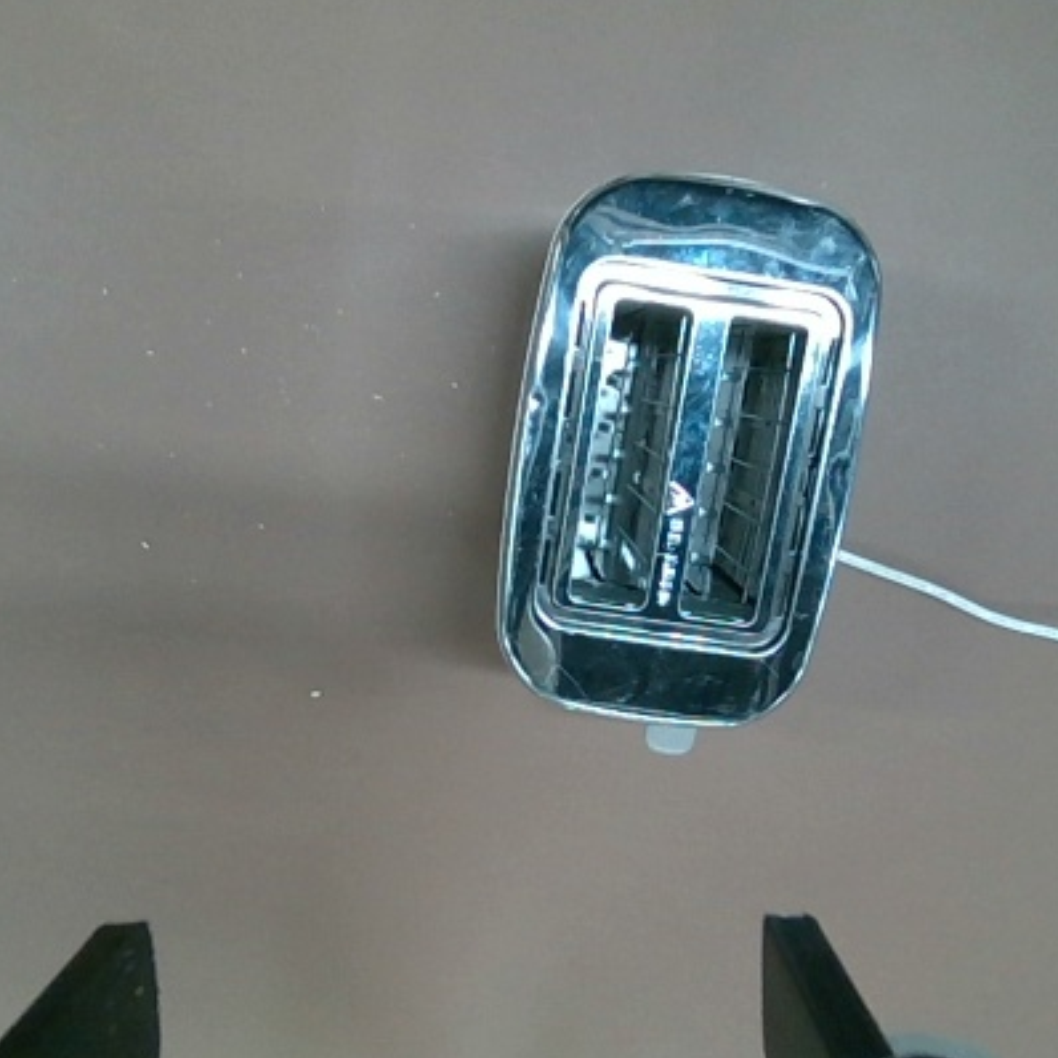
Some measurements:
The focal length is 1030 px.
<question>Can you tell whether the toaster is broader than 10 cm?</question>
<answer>Yep</answer>
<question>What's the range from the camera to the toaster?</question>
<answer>The camera is 46 cm from the toaster.</answer>
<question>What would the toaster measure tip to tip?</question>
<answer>About 24 cm.</answer>
